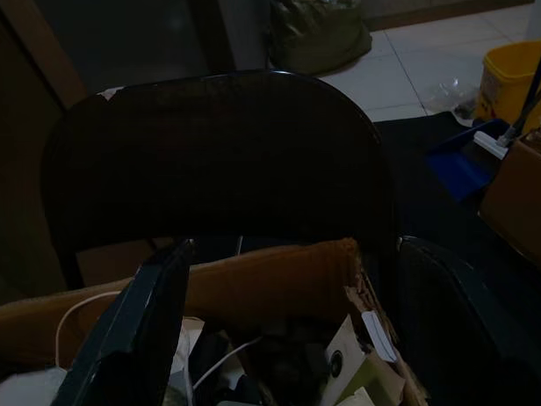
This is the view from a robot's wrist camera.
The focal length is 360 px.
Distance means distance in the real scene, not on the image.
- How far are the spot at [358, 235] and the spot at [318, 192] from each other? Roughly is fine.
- around 2 in
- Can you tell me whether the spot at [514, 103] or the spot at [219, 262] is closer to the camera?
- the spot at [219, 262]
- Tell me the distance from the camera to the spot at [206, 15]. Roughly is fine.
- around 39 in
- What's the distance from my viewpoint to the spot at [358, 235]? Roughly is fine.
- around 14 in
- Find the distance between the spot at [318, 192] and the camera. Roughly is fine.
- around 14 in
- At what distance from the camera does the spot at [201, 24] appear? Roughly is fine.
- around 37 in
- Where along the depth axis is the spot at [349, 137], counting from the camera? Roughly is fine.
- around 13 in
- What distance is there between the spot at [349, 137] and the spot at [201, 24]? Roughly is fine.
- around 31 in
